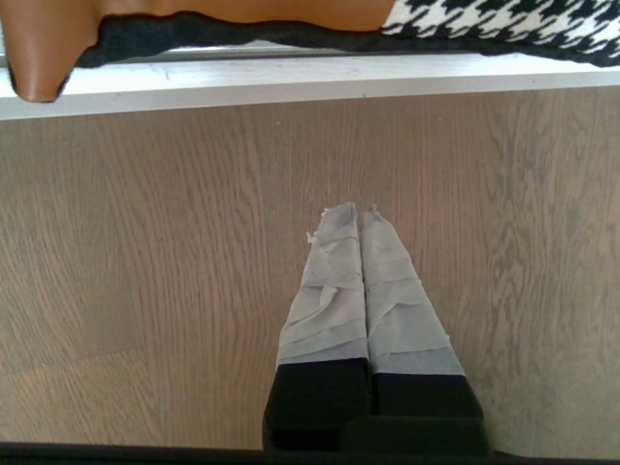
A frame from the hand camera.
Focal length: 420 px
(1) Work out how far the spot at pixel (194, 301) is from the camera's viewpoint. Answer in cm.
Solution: 39.1 cm.
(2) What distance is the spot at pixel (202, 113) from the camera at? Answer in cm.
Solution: 34.9 cm.
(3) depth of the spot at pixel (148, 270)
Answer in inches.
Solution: 14.6 in.
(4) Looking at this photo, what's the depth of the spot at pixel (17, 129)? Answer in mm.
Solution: 311 mm.
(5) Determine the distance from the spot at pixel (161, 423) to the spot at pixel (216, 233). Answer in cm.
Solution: 20.4 cm.
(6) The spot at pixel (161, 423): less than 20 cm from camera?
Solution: No.
